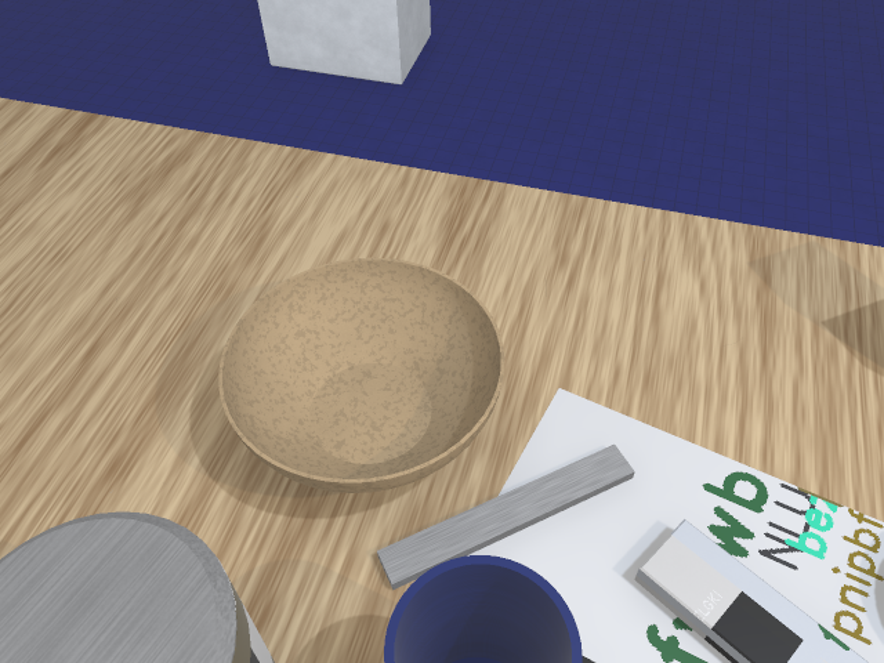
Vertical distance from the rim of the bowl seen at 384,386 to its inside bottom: 3.9 cm
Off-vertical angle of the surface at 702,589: 90 degrees
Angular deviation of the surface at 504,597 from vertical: 1 degree
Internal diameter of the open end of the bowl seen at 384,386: 11.6 cm
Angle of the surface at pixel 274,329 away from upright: 31 degrees
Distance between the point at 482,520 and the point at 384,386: 8.2 cm
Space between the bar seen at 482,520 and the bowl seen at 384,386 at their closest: 2.1 cm
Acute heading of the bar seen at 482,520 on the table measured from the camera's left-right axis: 26 degrees
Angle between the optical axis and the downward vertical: 41 degrees
